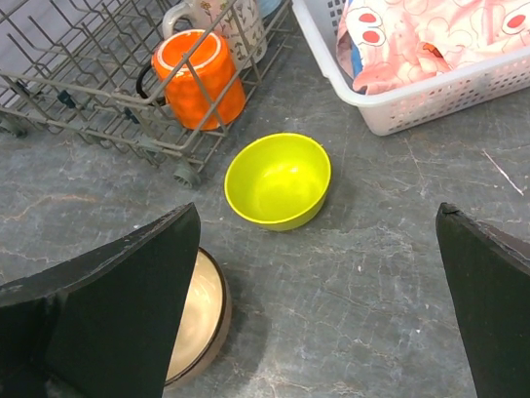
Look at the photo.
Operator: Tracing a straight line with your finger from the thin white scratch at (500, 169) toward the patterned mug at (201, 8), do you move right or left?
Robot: left
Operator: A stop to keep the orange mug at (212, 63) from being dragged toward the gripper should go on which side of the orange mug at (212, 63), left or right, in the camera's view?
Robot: right
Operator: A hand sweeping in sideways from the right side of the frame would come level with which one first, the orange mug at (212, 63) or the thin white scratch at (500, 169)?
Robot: the thin white scratch
